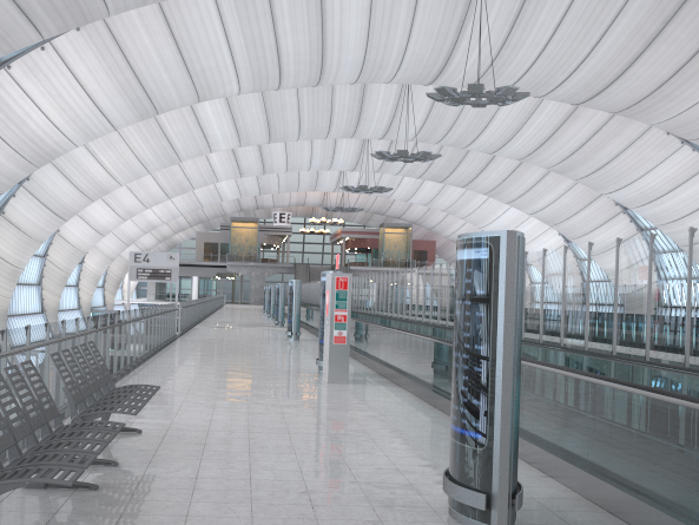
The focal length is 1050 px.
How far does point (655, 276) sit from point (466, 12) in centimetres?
3476

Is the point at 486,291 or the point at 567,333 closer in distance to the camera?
the point at 486,291

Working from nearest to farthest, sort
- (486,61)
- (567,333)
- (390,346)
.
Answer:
(567,333) → (390,346) → (486,61)

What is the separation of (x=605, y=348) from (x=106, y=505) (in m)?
7.18

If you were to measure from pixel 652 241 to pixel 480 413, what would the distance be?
5153 mm

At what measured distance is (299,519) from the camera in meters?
6.67

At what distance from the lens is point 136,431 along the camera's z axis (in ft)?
33.9

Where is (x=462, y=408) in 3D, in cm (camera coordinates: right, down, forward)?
(73, 95, 679)

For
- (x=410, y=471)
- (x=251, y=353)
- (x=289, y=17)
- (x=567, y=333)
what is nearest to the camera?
(x=410, y=471)

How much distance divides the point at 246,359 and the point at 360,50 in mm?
26520

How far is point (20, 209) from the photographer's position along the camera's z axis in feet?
204

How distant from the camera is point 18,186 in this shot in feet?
199

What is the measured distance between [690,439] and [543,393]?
10.0ft

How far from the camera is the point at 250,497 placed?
288 inches

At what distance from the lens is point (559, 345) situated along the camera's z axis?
14.1 m

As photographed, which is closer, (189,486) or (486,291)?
(486,291)

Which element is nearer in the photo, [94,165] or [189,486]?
[189,486]

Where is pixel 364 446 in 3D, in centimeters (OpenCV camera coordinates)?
(15, 177, 1006)

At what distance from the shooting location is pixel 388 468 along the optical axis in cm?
880

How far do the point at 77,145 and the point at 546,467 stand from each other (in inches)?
1708

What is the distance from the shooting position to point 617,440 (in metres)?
7.57

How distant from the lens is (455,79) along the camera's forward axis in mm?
50381

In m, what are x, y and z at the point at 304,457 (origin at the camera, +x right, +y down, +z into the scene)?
(-0.40, 1.73, 9.25)
